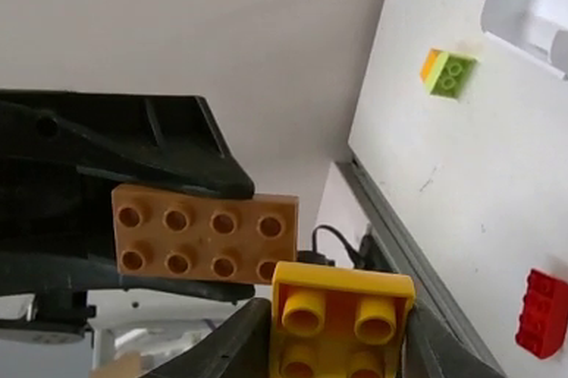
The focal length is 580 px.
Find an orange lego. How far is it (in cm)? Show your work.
Location: (172, 235)
Edge pixels: (115, 229), (295, 242)
Span in the image = √((295 - 115)² + (242 - 229)²) = 180 px
Real span ≈ 6.4 cm
Distance from the camera = focal length · real span / span in the image = 580 · 6.4 / 180 = 20.6 cm
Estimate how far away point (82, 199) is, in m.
0.244
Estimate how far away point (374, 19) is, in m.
0.822
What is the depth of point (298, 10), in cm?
78.7
